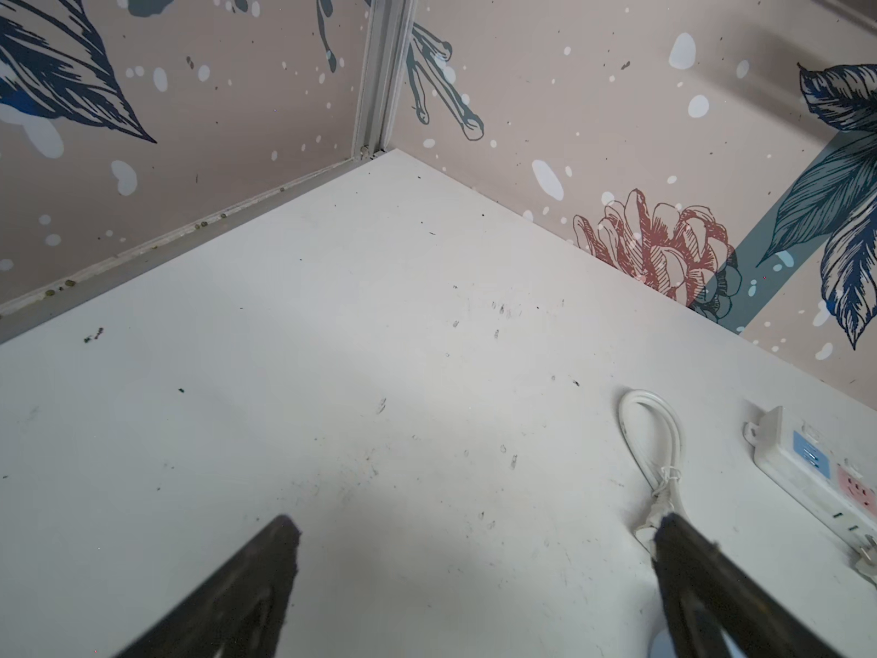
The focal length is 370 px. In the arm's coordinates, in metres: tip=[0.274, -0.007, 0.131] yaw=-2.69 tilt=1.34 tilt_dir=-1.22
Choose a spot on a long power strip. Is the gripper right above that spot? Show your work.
Long power strip: at (861, 512)
Where the gripper would land: (372, 642)
Offset right in the image: about 0.386 m
Offset up in the image: about 0.092 m
Image right, in the arm's axes = (cos(yaw), sin(yaw)) = (cos(-2.69), sin(-2.69)) = (-0.900, -0.436)
Image up, in the arm's axes = (-sin(yaw), cos(yaw)) = (0.436, -0.900)
Move = offset right * image right + offset up * image up = 0.386 * (-0.900, -0.436) + 0.092 * (0.436, -0.900) = (-0.307, -0.251) m
Target = tip + move = (0.274, -0.007) + (-0.307, -0.251) = (-0.033, -0.258) m
Length of the move = sqrt((-0.307)^2 + (-0.251)^2) = 0.397 m
Lined up (within 0.02 m)? 0.397 >= 0.02, so no
